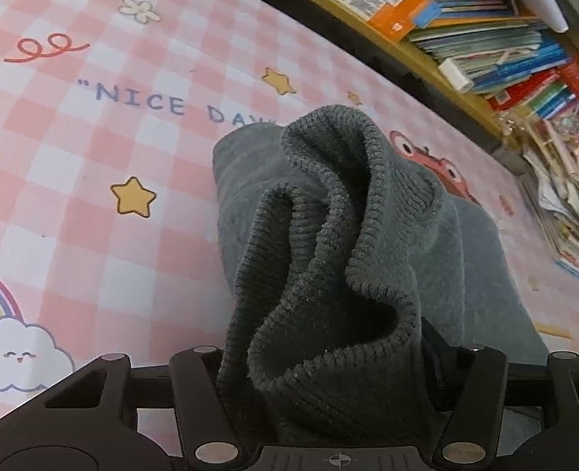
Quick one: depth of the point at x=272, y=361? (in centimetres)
Roughly 9.4 cm
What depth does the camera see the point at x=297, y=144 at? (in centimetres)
Roughly 11.0 cm
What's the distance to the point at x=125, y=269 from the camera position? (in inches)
Roughly 7.4 in
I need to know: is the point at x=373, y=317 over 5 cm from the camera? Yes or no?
Yes
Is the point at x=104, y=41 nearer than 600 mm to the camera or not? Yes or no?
Yes
